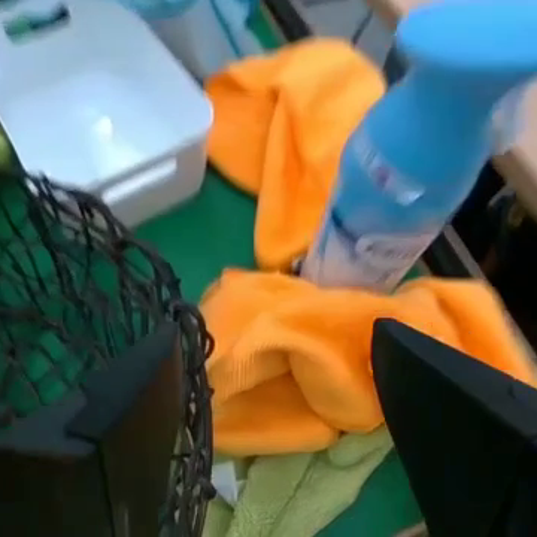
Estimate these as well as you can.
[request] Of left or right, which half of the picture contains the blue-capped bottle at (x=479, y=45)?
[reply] right
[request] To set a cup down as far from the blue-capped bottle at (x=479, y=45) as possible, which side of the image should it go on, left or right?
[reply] left
